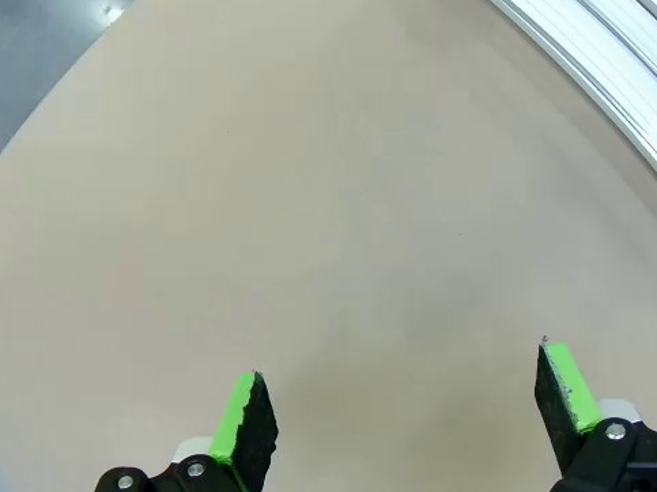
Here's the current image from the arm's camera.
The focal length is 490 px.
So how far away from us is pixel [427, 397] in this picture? 23.9 centimetres
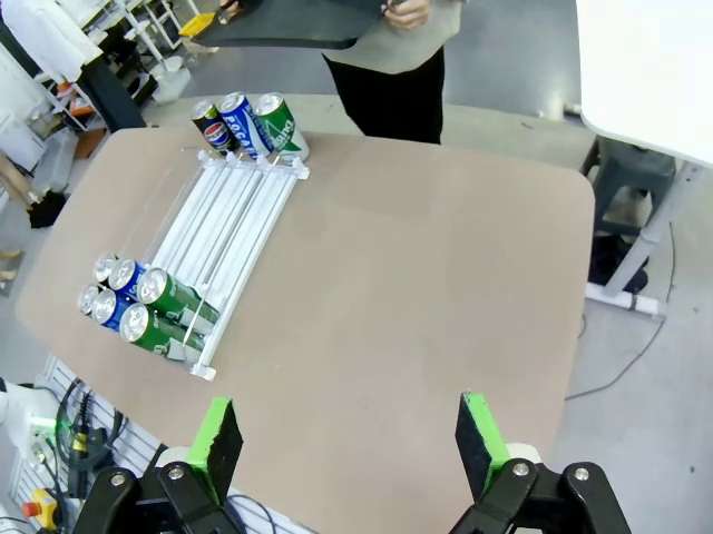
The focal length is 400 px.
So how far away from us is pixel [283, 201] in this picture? 65.4 centimetres
